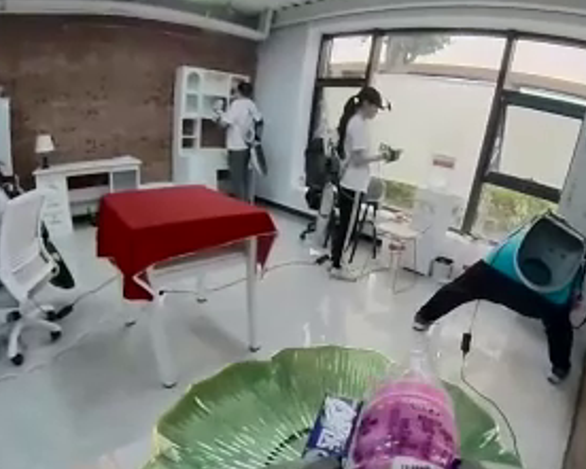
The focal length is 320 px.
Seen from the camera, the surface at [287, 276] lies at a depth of 9.2 feet.
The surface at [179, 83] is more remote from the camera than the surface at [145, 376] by 9.5 feet.
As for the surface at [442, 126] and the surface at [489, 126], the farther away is the surface at [442, 126].
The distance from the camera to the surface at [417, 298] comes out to 8.2 feet.
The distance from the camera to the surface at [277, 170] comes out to 16.6 feet.
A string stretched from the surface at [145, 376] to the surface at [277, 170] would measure 12.7 feet.
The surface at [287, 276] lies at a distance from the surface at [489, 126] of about 8.1 feet.
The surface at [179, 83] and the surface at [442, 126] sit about 11.3 feet from each other.
